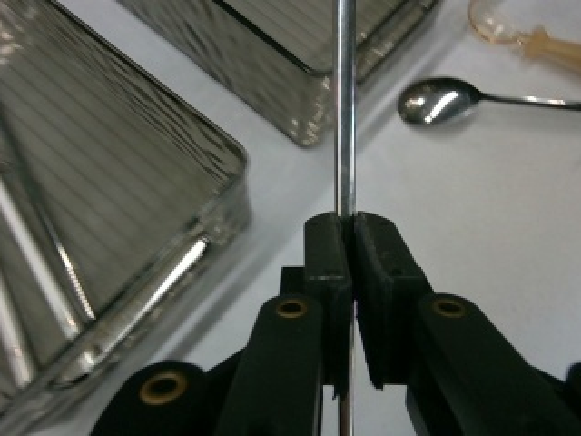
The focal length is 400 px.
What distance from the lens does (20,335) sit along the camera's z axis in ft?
0.683

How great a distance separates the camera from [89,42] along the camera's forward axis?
18.9 centimetres

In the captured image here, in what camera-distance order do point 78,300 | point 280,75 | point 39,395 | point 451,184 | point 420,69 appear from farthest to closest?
point 420,69 > point 451,184 > point 78,300 > point 280,75 > point 39,395

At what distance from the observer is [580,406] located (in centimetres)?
4.7

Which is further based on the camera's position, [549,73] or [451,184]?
[549,73]

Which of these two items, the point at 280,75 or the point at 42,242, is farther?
the point at 42,242

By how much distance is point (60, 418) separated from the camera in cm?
19.6

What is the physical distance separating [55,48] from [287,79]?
170 millimetres

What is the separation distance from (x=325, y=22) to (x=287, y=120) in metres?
0.097

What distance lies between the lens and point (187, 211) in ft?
0.772

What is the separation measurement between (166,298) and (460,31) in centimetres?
27.0

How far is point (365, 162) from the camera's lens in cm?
25.0

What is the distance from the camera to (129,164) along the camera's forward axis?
0.242m

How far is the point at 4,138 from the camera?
24.5cm

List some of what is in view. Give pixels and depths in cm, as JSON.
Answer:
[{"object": "metal chopstick", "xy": [345, 100], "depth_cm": 9.3}]

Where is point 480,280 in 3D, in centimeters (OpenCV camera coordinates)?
(11.4, 3.8, 22.9)

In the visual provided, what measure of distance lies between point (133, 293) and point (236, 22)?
0.427 ft

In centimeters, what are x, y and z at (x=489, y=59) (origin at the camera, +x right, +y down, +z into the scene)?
(14.4, -11.5, 27.6)
